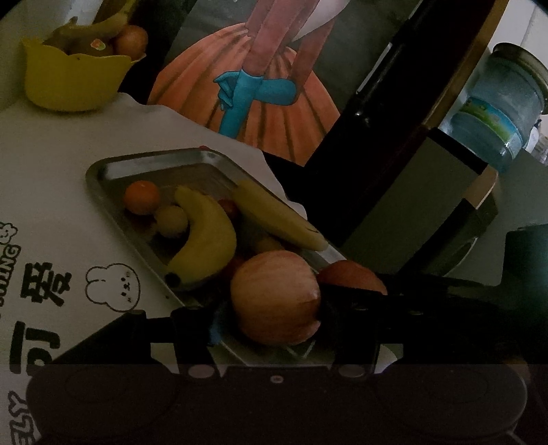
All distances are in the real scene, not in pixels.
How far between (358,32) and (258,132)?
1.633 feet

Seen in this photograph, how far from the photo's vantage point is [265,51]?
60.0 cm

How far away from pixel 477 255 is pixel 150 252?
0.977m

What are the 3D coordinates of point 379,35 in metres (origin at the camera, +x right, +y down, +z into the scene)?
(0.359, -0.692, 0.628)

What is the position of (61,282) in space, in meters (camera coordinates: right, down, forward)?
(-0.137, 0.030, 0.119)

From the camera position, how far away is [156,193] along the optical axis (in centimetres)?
19.7

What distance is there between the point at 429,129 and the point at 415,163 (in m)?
0.133

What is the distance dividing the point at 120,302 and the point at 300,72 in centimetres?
78.9

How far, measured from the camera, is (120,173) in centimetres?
22.1

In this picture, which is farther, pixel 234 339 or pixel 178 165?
pixel 178 165

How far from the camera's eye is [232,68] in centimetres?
61.3

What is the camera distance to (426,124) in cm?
67.4

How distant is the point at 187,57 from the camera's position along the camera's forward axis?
545mm

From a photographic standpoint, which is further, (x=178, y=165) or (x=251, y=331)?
(x=178, y=165)

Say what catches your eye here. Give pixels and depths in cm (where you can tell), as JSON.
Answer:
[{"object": "white cloth", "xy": [45, 171]}, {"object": "steel tray", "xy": [103, 178], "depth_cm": 20.3}, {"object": "pale apple", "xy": [276, 296], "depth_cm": 12.4}, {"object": "small pale fruit", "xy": [170, 221], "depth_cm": 19.3}]

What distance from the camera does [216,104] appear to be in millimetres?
677

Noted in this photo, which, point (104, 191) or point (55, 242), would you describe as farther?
point (104, 191)

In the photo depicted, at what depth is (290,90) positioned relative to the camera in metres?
0.715
